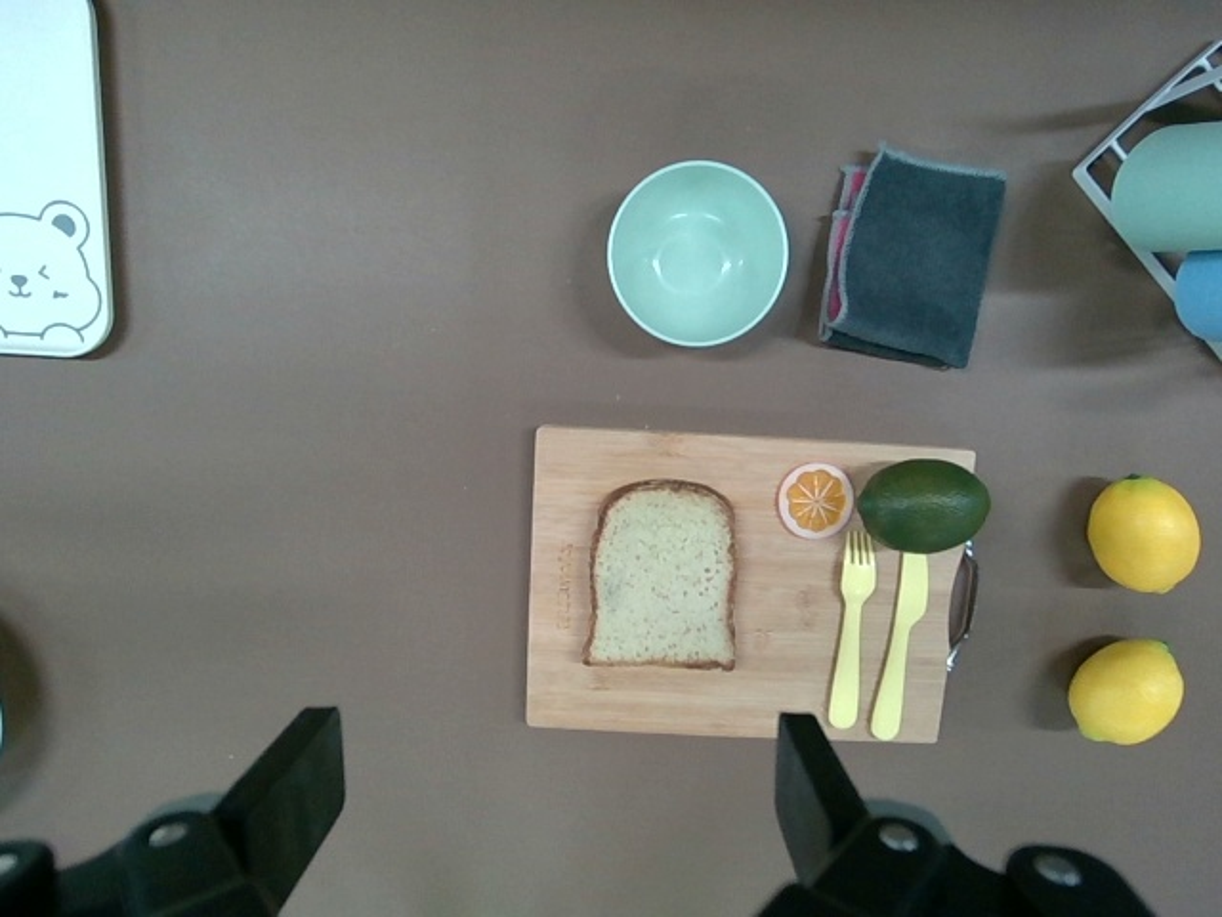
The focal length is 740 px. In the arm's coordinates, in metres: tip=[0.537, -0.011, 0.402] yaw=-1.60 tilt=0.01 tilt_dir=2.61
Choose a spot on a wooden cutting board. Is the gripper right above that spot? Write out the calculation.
Wooden cutting board: at (787, 593)
Going straight down, the gripper lands at: (599, 475)
Offset right in the image ≈ 0.142 m
Offset up in the image ≈ -0.093 m
Image right, in the arm's axes = (cos(yaw), sin(yaw)) = (cos(-1.60), sin(-1.60)) = (-0.029, -1.000)
Image up, in the arm's axes = (-sin(yaw), cos(yaw)) = (1.000, -0.029)
Move = offset right * image right + offset up * image up = 0.142 * (-0.029, -1.000) + (-0.093) * (1.000, -0.029) = (-0.097, -0.139) m
Goal = tip + move = (0.537, -0.011) + (-0.097, -0.139) = (0.440, -0.150) m
Distance to move = sqrt((-0.097)^2 + (-0.139)^2) = 0.169 m
Lined up (within 0.02 m)? 0.169 >= 0.02, so no
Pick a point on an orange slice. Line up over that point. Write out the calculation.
Orange slice: at (816, 491)
Going straight down, the gripper lands at: (599, 475)
Offset right in the image ≈ 0.160 m
Offset up in the image ≈ -0.014 m
Image right, in the arm's axes = (cos(yaw), sin(yaw)) = (cos(-1.60), sin(-1.60)) = (-0.029, -1.000)
Image up, in the arm's axes = (-sin(yaw), cos(yaw)) = (1.000, -0.029)
Move = offset right * image right + offset up * image up = 0.160 * (-0.029, -1.000) + (-0.014) * (1.000, -0.029) = (-0.019, -0.160) m
Goal = tip + move = (0.537, -0.011) + (-0.019, -0.160) = (0.518, -0.171) m
Distance to move = sqrt((-0.019)^2 + (-0.160)^2) = 0.161 m
Lined up before moving (within 0.02 m)? 0.161 >= 0.02, so no
